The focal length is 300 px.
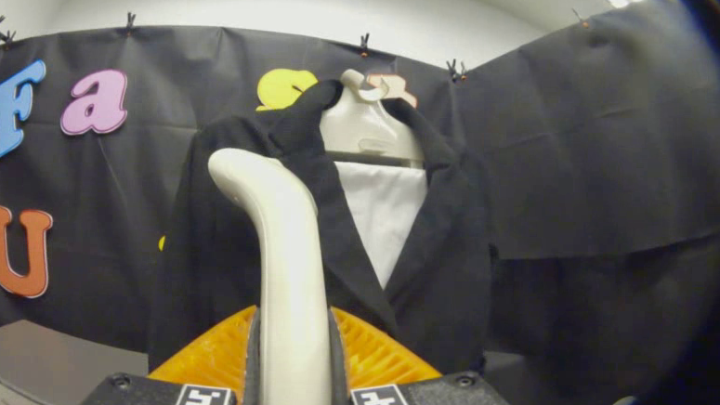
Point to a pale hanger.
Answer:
(366,124)

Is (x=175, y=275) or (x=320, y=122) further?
(x=320, y=122)

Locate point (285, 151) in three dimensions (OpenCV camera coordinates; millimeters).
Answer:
(-71, -56, 280)

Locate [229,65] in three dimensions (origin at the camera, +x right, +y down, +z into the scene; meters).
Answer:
(-0.356, -0.454, 0.715)

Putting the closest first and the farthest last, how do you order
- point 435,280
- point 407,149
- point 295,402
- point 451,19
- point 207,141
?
1. point 295,402
2. point 207,141
3. point 435,280
4. point 407,149
5. point 451,19

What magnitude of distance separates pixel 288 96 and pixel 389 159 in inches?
21.93

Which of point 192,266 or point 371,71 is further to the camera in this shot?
point 371,71

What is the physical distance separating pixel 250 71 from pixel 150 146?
1.233 feet

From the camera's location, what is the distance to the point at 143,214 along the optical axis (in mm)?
577

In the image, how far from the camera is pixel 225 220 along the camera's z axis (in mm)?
245

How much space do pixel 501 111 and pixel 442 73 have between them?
0.34 metres

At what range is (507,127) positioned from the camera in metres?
0.83

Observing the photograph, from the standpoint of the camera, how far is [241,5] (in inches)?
30.94

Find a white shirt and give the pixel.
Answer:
(385, 208)

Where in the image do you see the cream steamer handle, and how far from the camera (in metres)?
[287, 287], 0.119 metres

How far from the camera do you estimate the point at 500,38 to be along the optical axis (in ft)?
4.42

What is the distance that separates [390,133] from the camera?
0.36 m

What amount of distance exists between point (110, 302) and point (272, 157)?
0.67 meters

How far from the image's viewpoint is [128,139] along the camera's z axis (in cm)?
57.1

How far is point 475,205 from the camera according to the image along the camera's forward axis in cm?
35.3
